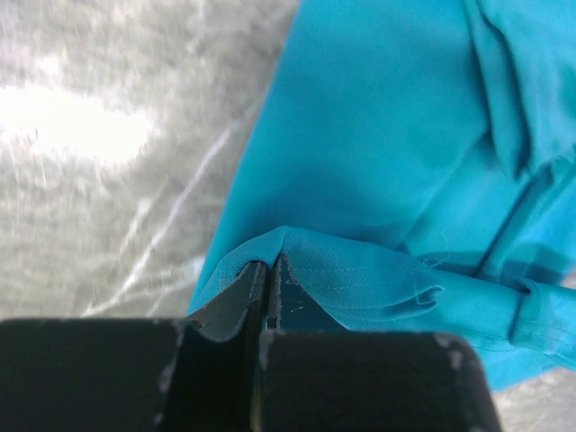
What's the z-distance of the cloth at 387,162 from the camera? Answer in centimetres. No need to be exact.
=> About 17 cm
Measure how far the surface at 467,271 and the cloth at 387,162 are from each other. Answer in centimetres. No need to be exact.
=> About 10 cm
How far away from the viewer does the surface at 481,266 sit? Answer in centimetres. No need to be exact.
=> About 22 cm
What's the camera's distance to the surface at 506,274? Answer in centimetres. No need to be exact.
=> About 23 cm
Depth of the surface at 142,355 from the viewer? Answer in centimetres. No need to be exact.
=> About 3 cm
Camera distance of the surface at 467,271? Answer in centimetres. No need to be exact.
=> About 22 cm
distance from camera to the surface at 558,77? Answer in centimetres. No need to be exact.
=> About 16 cm
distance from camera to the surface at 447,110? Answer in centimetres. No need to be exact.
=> About 16 cm
